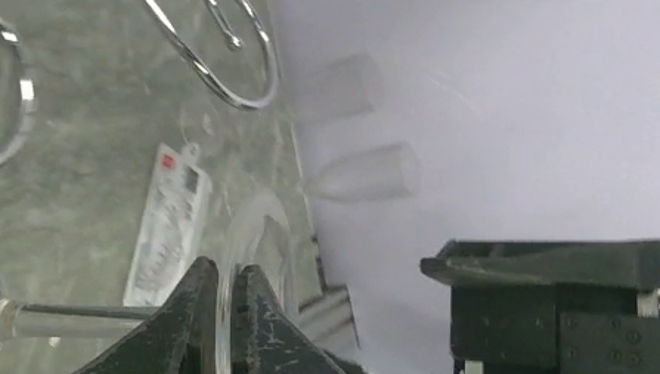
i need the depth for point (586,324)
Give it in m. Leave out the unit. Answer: 0.310
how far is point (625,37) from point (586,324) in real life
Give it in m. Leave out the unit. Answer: 0.507
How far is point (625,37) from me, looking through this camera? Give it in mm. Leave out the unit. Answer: 721
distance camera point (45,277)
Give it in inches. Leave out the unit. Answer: 19.5
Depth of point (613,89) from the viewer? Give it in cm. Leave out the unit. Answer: 73.1
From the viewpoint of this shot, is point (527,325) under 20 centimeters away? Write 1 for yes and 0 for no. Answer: 0
